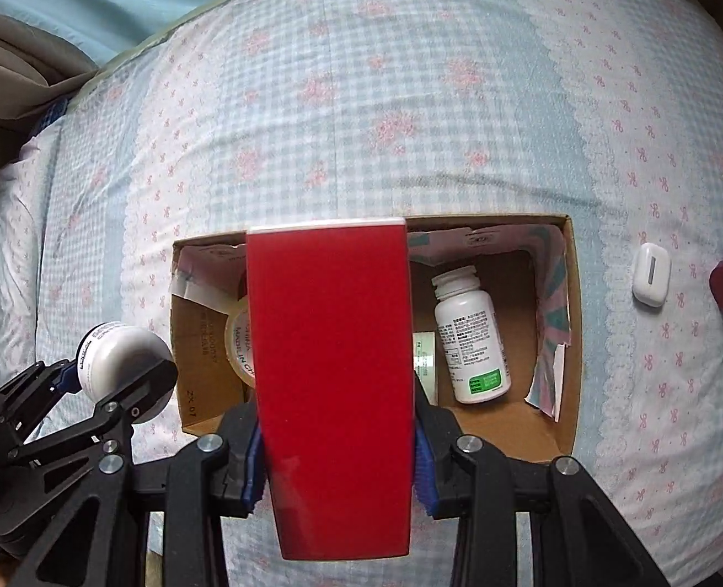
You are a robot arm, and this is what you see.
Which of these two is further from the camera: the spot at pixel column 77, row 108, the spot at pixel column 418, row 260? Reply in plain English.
Depth comparison of the spot at pixel column 77, row 108 and the spot at pixel column 418, row 260: the farther is the spot at pixel column 77, row 108.
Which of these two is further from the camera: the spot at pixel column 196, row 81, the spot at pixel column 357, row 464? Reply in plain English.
Depth comparison of the spot at pixel column 196, row 81 and the spot at pixel column 357, row 464: the farther is the spot at pixel column 196, row 81.
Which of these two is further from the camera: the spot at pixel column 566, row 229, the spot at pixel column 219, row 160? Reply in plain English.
Depth comparison of the spot at pixel column 566, row 229 and the spot at pixel column 219, row 160: the farther is the spot at pixel column 219, row 160.
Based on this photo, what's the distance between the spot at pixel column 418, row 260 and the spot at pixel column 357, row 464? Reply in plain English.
The segment joining the spot at pixel column 418, row 260 and the spot at pixel column 357, row 464 has a length of 22 centimetres.
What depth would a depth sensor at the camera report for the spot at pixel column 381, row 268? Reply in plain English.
Measured from the camera, the spot at pixel column 381, row 268 is 8 centimetres away.
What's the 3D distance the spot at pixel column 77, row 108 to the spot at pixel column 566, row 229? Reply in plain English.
Straight-line distance, the spot at pixel column 77, row 108 to the spot at pixel column 566, row 229: 95 centimetres.
